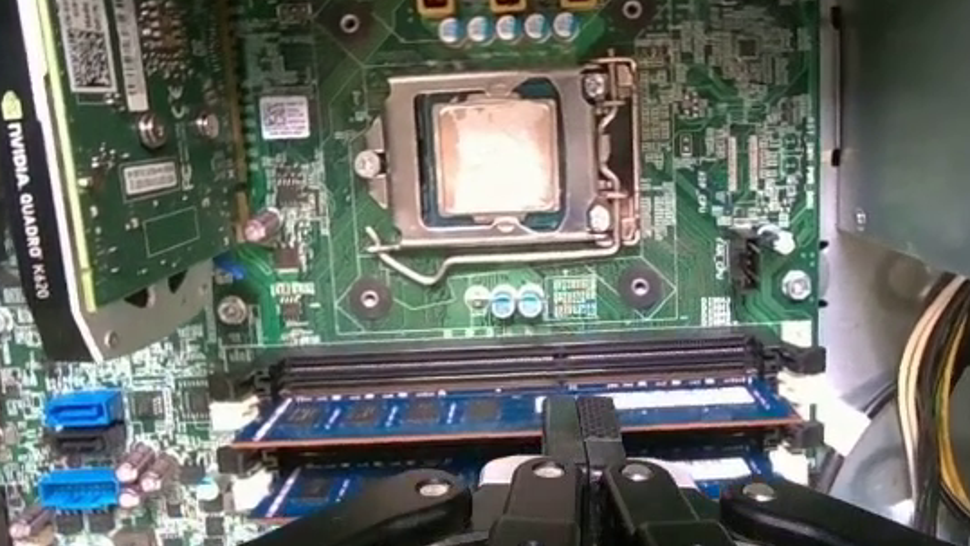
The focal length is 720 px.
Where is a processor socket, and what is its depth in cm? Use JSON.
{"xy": [496, 163], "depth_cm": 19.0}
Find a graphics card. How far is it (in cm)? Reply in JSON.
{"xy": [123, 54], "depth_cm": 13.8}
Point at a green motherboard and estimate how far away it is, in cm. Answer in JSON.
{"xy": [698, 71], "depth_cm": 19.1}
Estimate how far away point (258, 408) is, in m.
0.19
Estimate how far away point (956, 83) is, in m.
0.15
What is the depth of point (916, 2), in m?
0.16
